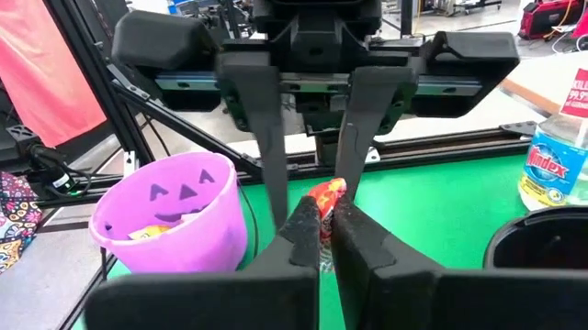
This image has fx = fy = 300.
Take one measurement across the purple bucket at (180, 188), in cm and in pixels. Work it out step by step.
Actual span ≈ 17.4 cm
Edges: (93, 214), (240, 210)
Span in pixels = √((240 - 93)² + (214 - 210)²) = 147 px
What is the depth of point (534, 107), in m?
0.623
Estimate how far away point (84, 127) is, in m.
3.000
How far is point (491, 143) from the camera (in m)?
0.530
